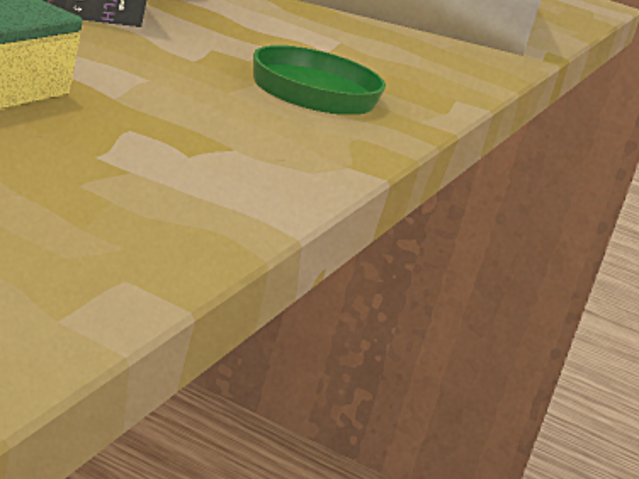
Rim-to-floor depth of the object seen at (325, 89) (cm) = 0.9
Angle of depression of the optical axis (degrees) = 23
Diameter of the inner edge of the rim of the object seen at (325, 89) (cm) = 6.4
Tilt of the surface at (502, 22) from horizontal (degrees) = 90
